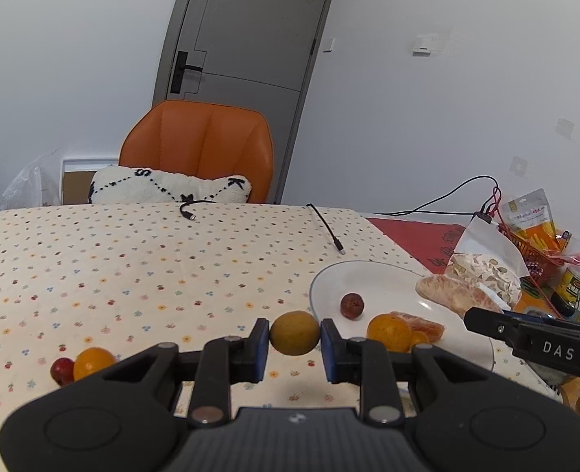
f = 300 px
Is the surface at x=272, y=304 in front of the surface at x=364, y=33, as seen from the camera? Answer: Yes.
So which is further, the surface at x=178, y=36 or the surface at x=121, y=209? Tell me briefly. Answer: I'd go with the surface at x=178, y=36.
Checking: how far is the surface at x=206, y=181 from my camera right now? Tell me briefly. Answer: Roughly 838 mm.
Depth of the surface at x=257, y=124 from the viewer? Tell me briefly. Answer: Around 877 mm.
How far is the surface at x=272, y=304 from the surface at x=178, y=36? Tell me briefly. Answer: roughly 1573 mm
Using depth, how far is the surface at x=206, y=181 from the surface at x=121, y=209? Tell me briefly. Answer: Just about 421 mm.
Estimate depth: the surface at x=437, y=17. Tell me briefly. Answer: It's about 879 mm away.
